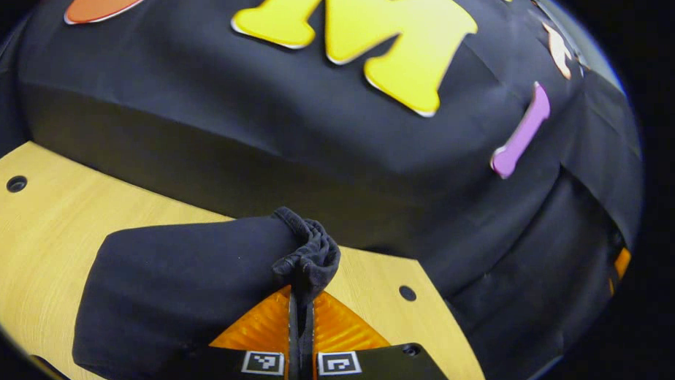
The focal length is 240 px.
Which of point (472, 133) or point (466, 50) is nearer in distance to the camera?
point (466, 50)

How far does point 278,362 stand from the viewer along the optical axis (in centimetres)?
5.7

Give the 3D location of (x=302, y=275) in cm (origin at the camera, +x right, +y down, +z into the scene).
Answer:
(-1.9, 5.6, 12.6)

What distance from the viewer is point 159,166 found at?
11.48 inches

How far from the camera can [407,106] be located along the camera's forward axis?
1.125 feet

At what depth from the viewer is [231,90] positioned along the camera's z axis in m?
0.263

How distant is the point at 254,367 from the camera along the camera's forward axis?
0.172 ft

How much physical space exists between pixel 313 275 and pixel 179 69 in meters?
0.329

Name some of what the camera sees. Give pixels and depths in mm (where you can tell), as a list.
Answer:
- black cloth wall [315,139]: 330 mm
- jeans [307,260]
- wooden table [37,220]

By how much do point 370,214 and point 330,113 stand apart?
0.793 ft

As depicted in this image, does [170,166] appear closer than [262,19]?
No

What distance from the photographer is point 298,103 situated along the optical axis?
11.53 inches

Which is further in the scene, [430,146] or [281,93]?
[430,146]

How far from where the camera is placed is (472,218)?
0.578m

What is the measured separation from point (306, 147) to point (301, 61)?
0.466 feet

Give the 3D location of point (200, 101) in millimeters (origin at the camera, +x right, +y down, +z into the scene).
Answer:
(-183, -141, 260)

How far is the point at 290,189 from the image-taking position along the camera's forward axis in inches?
14.86

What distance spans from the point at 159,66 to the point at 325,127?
268 mm
